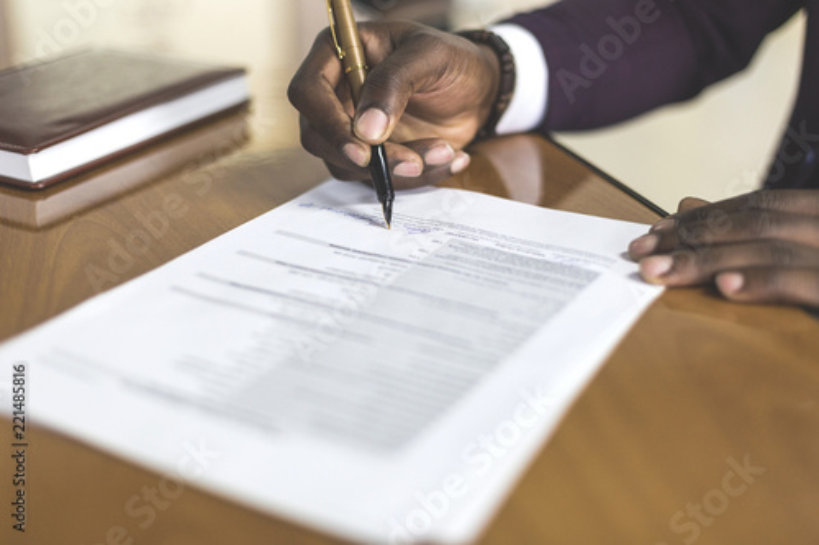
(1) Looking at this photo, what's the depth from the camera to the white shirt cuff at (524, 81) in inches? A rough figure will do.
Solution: 33 inches, roughly.
